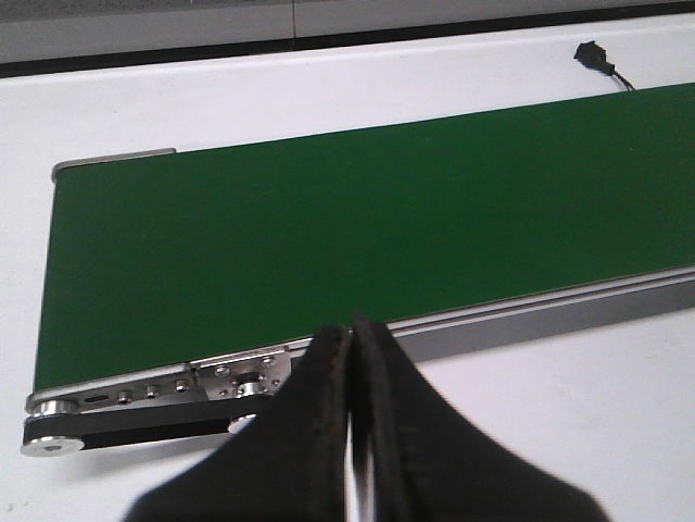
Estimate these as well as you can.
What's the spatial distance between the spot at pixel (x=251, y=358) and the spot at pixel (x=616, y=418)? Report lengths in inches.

about 9.1 in

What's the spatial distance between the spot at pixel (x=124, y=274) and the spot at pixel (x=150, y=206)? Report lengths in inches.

about 2.0 in

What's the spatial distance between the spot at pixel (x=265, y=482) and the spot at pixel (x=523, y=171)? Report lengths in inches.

about 13.1 in

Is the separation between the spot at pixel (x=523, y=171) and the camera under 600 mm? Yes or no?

yes

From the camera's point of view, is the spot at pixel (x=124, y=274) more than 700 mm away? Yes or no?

no

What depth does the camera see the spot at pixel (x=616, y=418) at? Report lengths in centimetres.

about 33.8 cm

